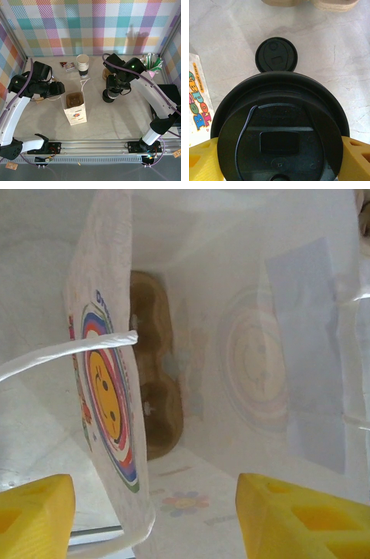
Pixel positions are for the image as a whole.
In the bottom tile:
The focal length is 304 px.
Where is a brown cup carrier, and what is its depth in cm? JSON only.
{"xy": [157, 397], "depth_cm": 36.9}
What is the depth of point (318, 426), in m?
0.185
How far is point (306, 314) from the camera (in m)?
0.180
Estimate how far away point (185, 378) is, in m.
0.352
